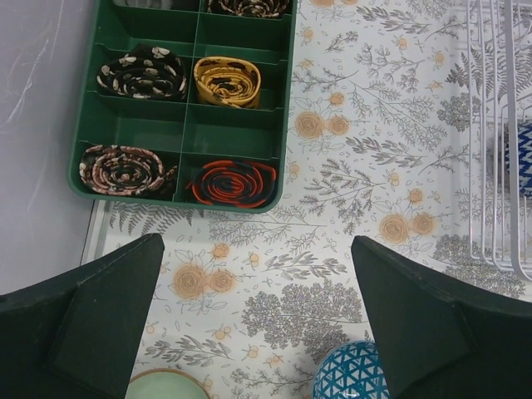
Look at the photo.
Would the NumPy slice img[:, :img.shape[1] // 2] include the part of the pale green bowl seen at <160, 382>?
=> yes
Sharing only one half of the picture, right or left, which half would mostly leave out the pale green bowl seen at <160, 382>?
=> right
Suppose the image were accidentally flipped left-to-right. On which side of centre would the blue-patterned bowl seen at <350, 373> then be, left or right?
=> left
